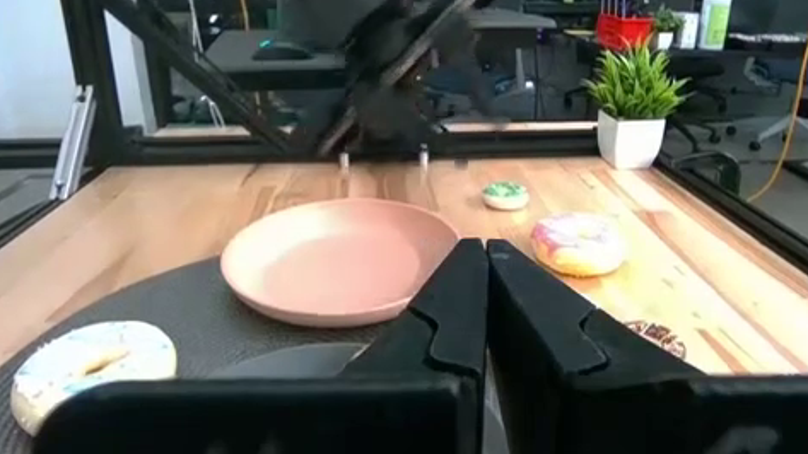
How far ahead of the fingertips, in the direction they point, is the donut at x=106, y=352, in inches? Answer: Around 6.9in forward.
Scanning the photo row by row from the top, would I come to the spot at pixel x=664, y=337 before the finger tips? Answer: No.
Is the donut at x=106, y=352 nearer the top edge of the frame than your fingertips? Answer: No.
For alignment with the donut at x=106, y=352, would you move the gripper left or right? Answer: That's left.
